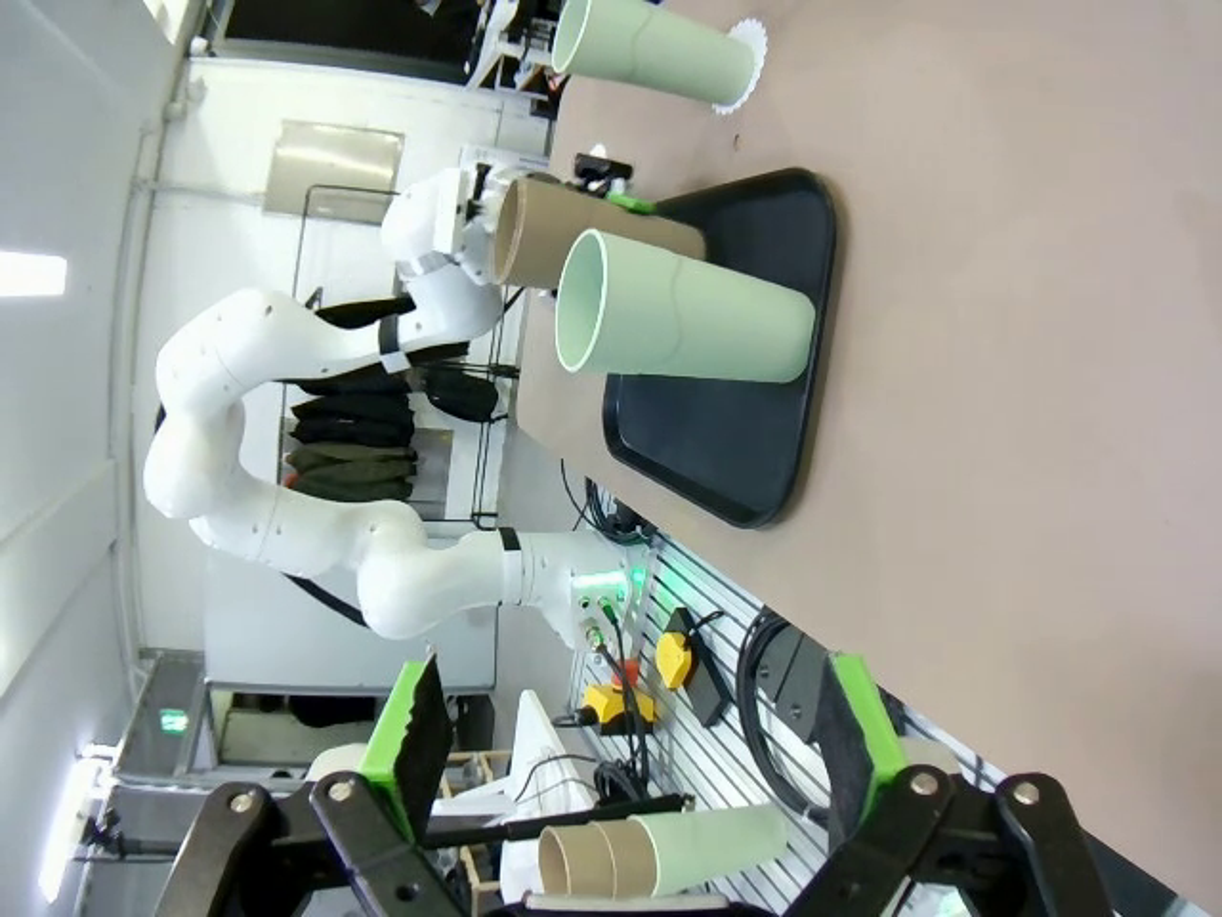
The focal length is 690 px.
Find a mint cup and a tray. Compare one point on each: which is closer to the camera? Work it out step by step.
Mint cup: at (642, 310), depth ≈ 38.5 cm
Tray: at (715, 440), depth ≈ 56.5 cm
Comparison: 38.5 < 56.5
Answer: mint cup
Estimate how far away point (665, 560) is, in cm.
94.2
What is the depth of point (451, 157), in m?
3.89
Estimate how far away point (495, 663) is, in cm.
406.2
